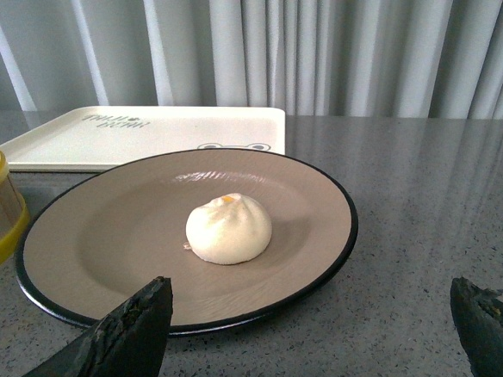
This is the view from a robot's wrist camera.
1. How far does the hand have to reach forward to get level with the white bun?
0.114 metres
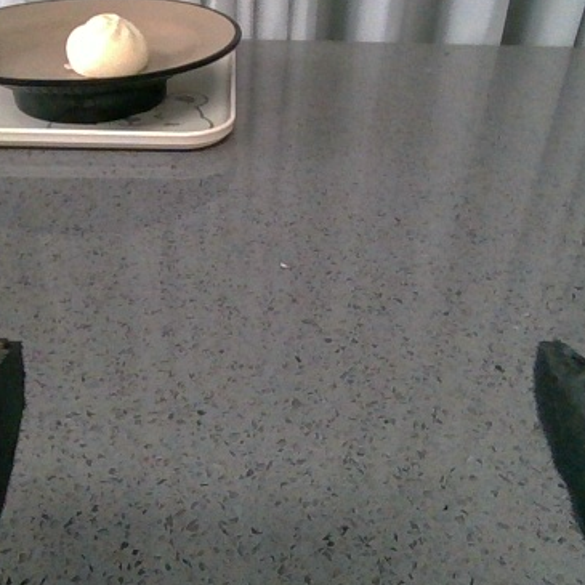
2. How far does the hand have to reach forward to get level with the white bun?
0.367 metres
